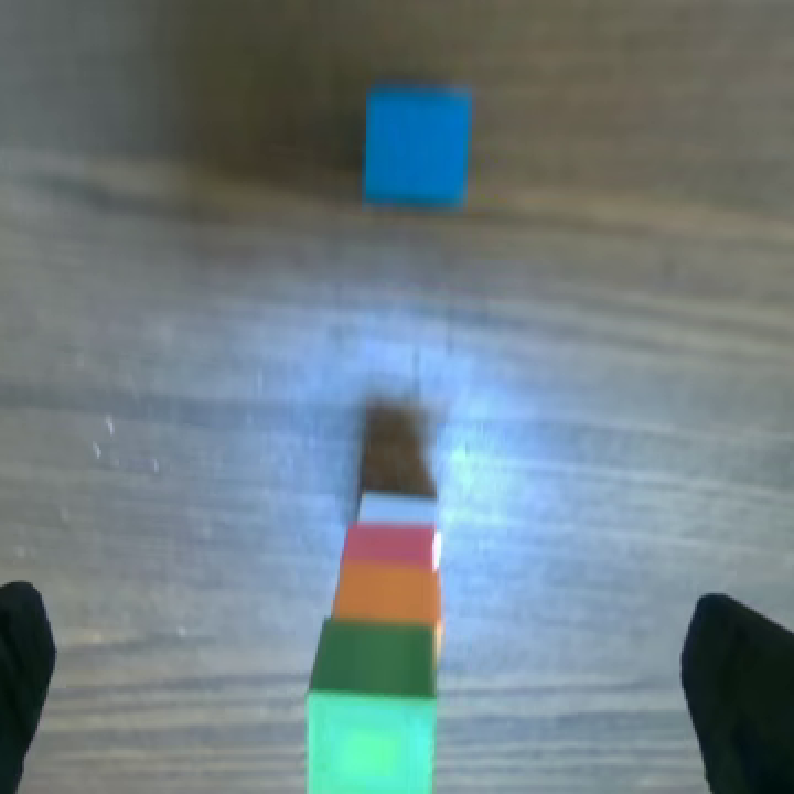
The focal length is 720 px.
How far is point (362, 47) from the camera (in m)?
0.204
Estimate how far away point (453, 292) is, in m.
0.220
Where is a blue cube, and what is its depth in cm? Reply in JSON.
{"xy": [417, 113], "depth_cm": 18.4}
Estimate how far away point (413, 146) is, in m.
0.185
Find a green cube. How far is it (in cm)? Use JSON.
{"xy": [369, 728], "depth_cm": 14.4}
